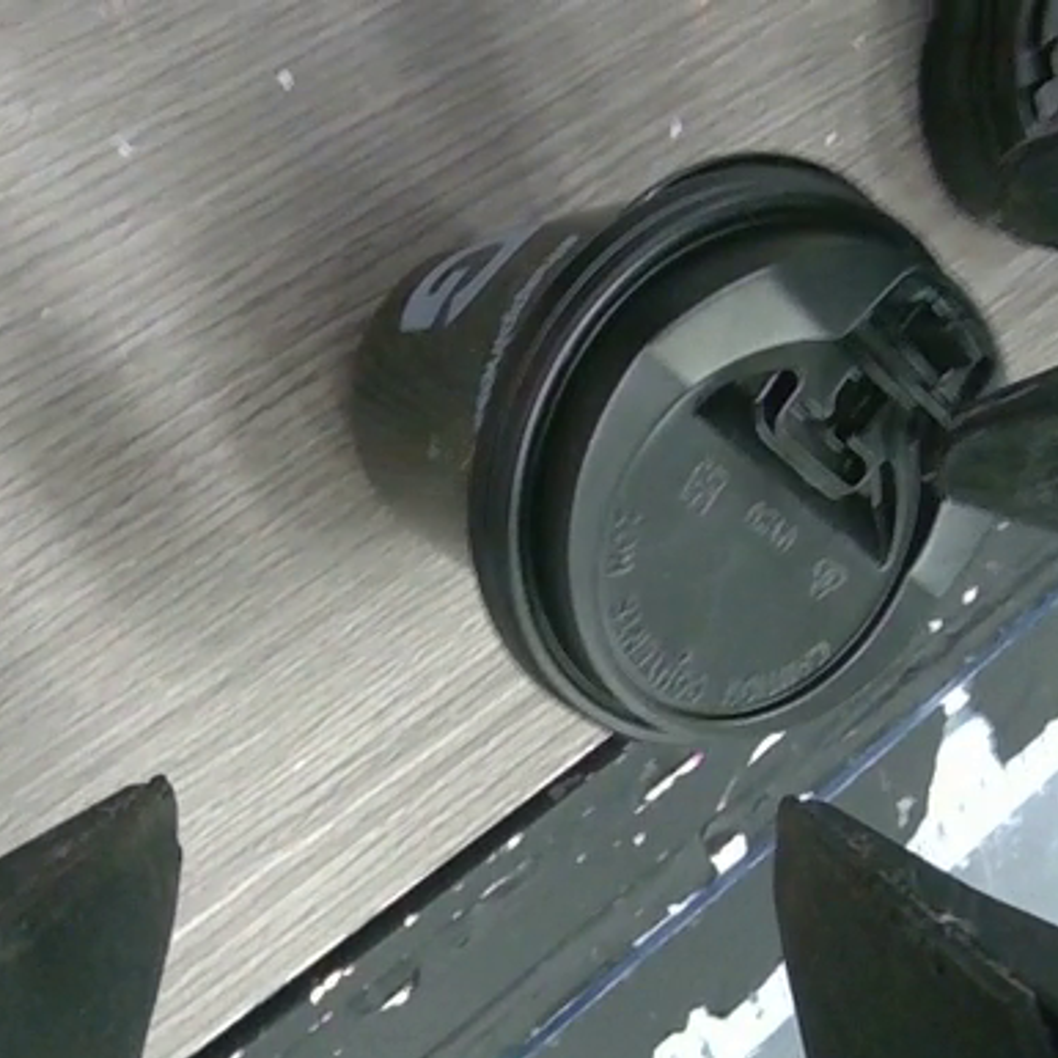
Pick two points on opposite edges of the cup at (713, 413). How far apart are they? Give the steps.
Physical size ≈ 8.4 cm
Endpoints: (482, 601), (922, 245)
Size in pixels = √((922 − 482)² + (601 − 245)²) = 566 px
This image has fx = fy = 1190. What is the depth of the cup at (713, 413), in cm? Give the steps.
Distance = focal length × physical size ÷ size in pixels = 1190 × 8.4 ÷ 566 = 17.7 cm
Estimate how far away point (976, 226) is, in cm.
33.2
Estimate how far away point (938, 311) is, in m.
0.177
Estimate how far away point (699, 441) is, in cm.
16.9
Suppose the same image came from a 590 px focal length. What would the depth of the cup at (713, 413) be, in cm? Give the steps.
Distance = focal length × physical size ÷ size in pixels = 590 × 8.4 ÷ 566 = 8.8 cm
